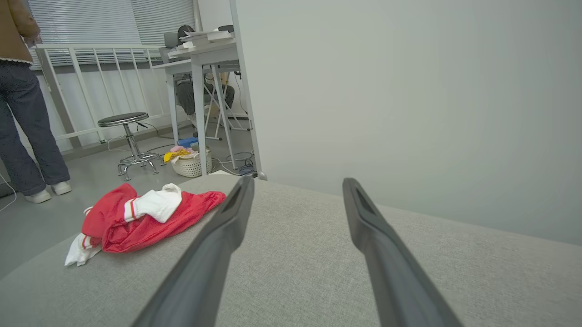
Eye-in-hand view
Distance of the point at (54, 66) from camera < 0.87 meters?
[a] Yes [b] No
[b] No
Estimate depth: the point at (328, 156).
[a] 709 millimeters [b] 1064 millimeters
[a] 709 millimeters
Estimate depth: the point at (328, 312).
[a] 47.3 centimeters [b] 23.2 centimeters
[b] 23.2 centimeters
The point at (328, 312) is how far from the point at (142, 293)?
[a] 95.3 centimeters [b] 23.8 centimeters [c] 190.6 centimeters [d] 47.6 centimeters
[b] 23.8 centimeters
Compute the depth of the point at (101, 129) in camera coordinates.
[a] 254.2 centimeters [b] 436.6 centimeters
[a] 254.2 centimeters
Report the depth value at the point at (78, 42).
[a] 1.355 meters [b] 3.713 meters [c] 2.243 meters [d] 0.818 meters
[c] 2.243 meters
